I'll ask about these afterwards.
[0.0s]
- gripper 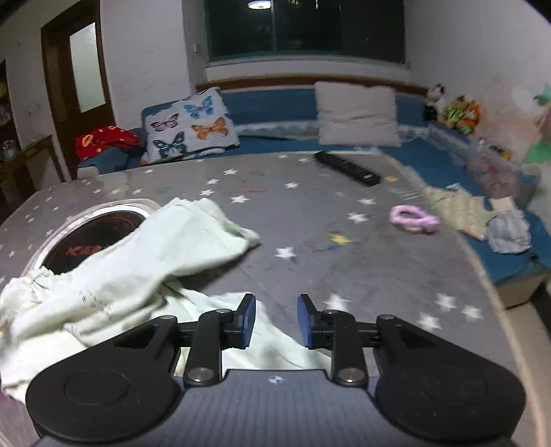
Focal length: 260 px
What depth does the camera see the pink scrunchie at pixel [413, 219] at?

0.3 m

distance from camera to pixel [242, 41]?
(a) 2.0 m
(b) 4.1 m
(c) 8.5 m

(a)

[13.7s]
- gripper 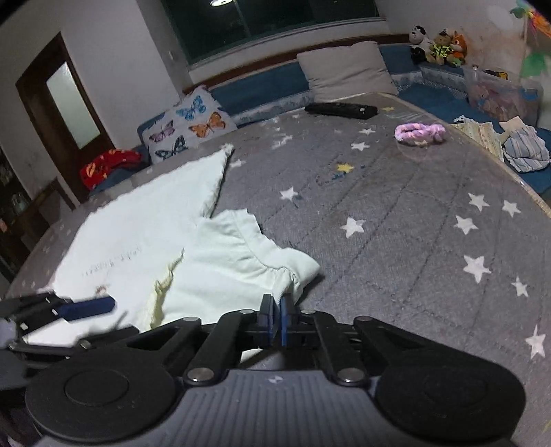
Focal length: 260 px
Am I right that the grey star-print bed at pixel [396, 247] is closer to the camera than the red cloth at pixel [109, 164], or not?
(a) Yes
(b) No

(a)

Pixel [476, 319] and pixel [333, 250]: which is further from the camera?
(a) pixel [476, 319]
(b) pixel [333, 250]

(b)

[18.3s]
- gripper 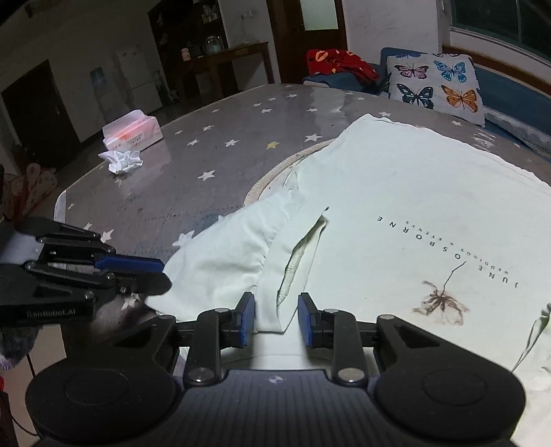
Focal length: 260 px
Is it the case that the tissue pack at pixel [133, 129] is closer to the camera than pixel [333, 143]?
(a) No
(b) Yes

(a)

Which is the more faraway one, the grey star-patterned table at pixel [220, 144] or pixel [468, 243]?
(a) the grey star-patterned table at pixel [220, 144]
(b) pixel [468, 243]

(a)

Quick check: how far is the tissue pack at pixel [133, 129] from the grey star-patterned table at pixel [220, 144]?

0.2 m

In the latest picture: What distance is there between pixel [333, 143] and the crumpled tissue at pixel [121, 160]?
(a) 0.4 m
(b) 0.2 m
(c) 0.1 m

(a)

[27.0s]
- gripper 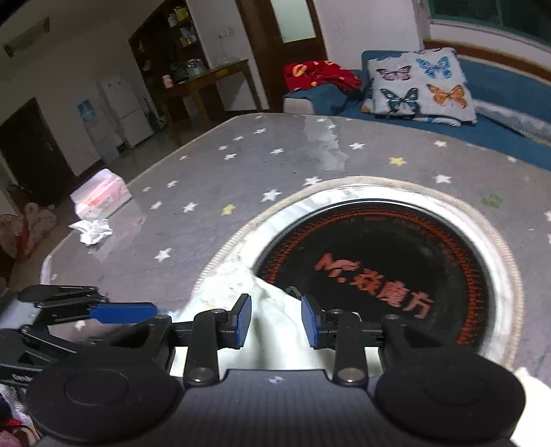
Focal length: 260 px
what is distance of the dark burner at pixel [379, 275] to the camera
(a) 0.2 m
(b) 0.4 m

(a)

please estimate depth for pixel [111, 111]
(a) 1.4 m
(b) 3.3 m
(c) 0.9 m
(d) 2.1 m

(b)

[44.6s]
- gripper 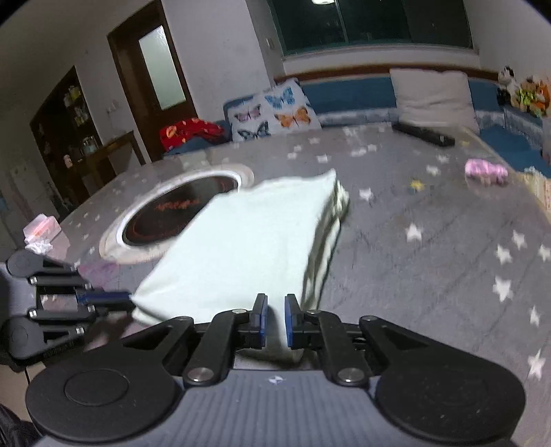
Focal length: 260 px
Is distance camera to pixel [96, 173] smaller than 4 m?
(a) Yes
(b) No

(a)

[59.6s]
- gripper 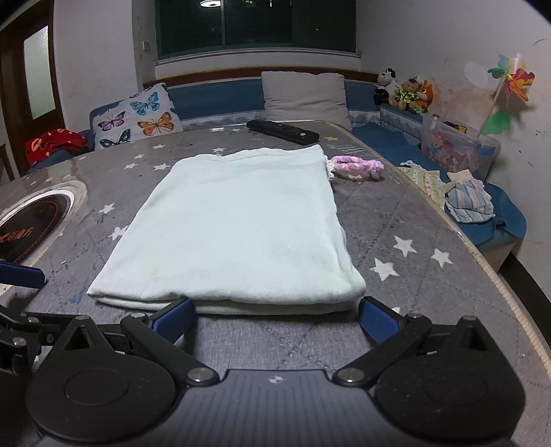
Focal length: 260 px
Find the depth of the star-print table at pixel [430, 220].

0.2 m

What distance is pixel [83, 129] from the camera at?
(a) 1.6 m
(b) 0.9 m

(a)

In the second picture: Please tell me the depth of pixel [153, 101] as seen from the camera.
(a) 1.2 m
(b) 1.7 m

(b)

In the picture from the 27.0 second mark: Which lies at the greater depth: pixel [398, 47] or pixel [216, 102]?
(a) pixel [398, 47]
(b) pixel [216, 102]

(b)

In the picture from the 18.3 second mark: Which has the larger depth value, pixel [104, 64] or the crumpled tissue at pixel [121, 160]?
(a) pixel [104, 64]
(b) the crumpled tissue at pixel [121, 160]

(a)

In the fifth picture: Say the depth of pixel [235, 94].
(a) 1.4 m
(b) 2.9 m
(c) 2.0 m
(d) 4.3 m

(c)

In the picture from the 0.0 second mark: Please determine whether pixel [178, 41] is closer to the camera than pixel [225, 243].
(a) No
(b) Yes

(a)

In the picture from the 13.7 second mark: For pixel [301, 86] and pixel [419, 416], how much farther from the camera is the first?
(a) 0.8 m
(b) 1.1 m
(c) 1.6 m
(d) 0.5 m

(c)

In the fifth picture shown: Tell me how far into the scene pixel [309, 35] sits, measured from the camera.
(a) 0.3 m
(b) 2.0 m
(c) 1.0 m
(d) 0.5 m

(b)

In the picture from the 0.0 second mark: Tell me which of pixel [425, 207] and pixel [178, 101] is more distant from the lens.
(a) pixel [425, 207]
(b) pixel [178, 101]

(b)

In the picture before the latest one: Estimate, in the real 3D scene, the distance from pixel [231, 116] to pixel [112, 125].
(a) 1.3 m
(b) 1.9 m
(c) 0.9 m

(b)

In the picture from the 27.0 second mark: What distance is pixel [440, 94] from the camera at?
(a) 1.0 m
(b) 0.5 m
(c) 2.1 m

(a)

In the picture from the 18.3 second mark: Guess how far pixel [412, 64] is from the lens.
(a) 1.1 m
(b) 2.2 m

(a)

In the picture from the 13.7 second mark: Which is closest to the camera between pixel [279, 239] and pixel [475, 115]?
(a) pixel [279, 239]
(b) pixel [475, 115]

(a)

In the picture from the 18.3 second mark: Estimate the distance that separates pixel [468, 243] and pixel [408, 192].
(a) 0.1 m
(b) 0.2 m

(a)

